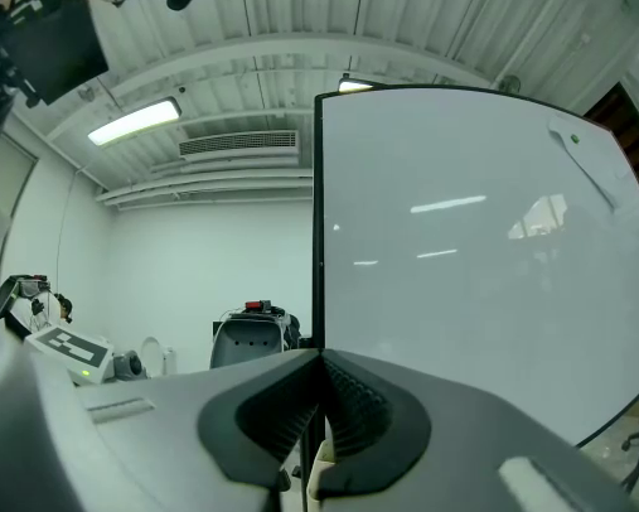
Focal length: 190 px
please estimate depth for point 232,191
In meters, please. A rough figure will do. Answer in a sentence. Answer: The camera is 2.3 meters from point 232,191.
Distance of point 444,129 relative to point 304,223? In meters, please. A rough figure will do. Answer in a sentence. Answer: They're about 2.1 meters apart.
What's the range from the camera to point 468,367? In meters, please. A rough figure will do. Answer in a sentence. Answer: The camera is 0.2 meters from point 468,367.
What's the spatial distance between point 468,367 and point 311,101? In meters, please. A rough figure will do. Tell me briefly. Answer: About 1.9 meters apart.
